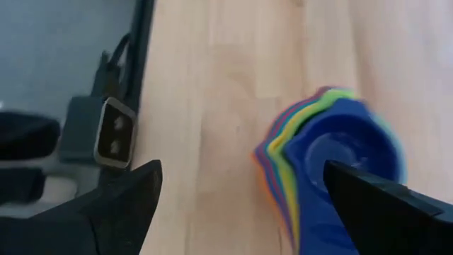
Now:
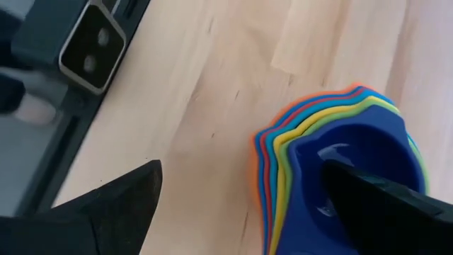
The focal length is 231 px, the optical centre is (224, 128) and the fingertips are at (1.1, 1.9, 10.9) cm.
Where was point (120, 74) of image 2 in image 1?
[138, 145]
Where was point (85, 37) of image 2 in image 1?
[107, 128]
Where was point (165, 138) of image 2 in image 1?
[190, 183]
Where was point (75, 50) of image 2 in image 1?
[104, 141]
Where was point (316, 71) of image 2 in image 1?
[295, 88]
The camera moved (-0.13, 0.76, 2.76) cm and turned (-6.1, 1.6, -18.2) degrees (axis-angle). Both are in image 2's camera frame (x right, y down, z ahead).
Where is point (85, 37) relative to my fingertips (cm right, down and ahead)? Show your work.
In image 1: (107, 128)
Lens distortion: small
With the camera's turn undone = (107, 128) rotated by (6.1, -1.6, 18.2) degrees = (107, 65)
Parallax in y = 65 - 37 = 28 px
Pixels from centre = 65 - 128 = -63 px
Depth = (focal length · move down - pixels from centre · move ahead) / parallax = (231 · 0.76 - (-63) · 2.76) / 28 = (175.56 - (-173.88)) / 28 = 349.44 / 28 = 12.5 cm
Right of the camera ≈ -7.7 cm
Down from the camera ≈ -5.0 cm
Offset = (right, down, depth) - fingertips = (-7.7, -5.0, 12.5) - (1.1, 1.9, 10.9) = (-8.8, -6.9, 1.6) cm
Between the fingers? no
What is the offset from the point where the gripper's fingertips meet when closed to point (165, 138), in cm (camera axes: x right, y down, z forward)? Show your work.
In image 1: (190, 183)
Lens distortion: small
With the camera's turn undone = (190, 183) rotated by (6.1, -1.6, 18.2) degrees = (173, 144)
Parallax in x = 173 - 165 = 8 px, too small to triangulate
Depth by eye ≈ 16.1 cm
Right of the camera = (x - centre x) · depth / focal length = (165 - 224) · 16.1 / 231 = -4.1 cm
Down from the camera = (y - centre y) · depth / focal length = (138 - 128) · 16.1 / 231 = 0.7 cm
Offset = (right, down, depth) - fingertips = (-4.1, 0.7, 16.1) - (1.1, 1.9, 10.9) = (-5.2, -1.2, 5.2) cm
Between the fingers? no
